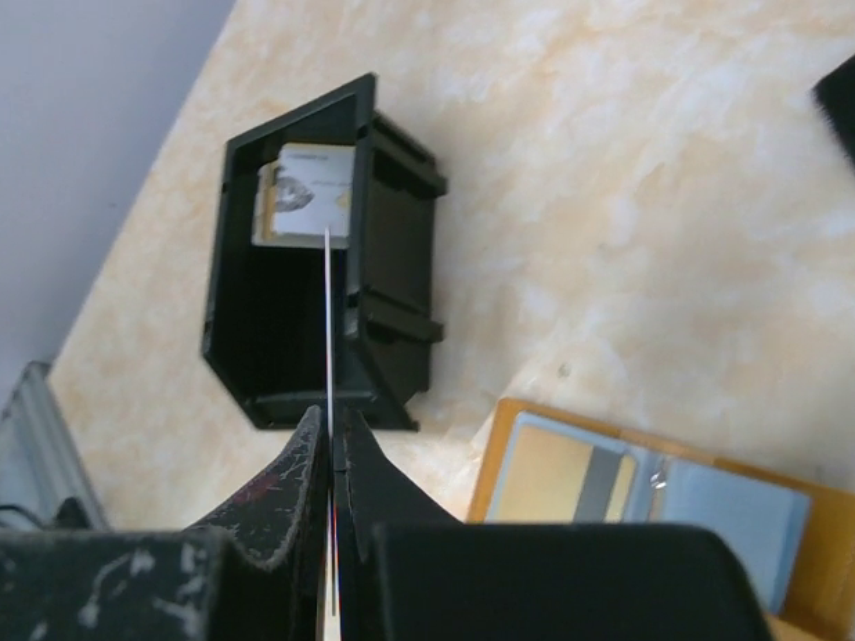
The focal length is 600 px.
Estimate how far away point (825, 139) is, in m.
0.24
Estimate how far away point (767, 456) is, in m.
0.23
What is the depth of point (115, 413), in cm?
54.9
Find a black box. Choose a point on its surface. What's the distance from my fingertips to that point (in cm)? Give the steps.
Where the fingertips would meet: pixel (337, 419), depth: about 14.9 cm
Black box: pixel (264, 301), depth: about 37.8 cm
Ahead = object depth - fingertip depth = 37.8 - 14.9 = 22.9 cm
Right of the fingertips: about -5.2 cm
Down from the fingertips: about -4.3 cm
Total distance = sqrt(ahead^2 + right^2 + down^2) = sqrt(22.9^2 + (-5.2)^2 + (-4.3)^2) = 23.9 cm
